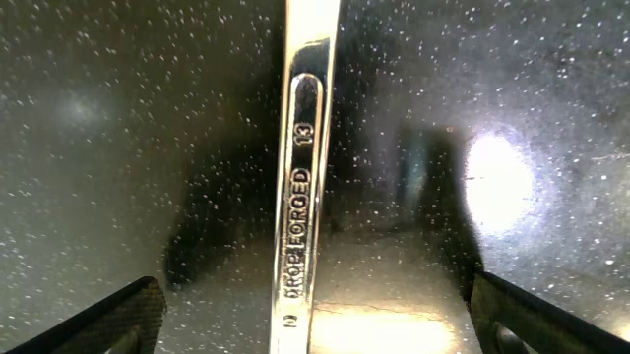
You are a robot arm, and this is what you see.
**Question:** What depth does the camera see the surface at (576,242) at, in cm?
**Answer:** about 9.1 centimeters

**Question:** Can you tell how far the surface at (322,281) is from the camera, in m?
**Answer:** about 0.098 meters

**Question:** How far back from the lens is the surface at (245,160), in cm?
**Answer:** about 8.6 centimeters

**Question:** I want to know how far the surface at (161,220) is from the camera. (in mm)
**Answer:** about 94 millimeters

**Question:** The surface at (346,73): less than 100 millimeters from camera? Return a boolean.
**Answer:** true

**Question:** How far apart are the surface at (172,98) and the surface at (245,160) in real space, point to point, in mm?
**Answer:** about 24 millimeters

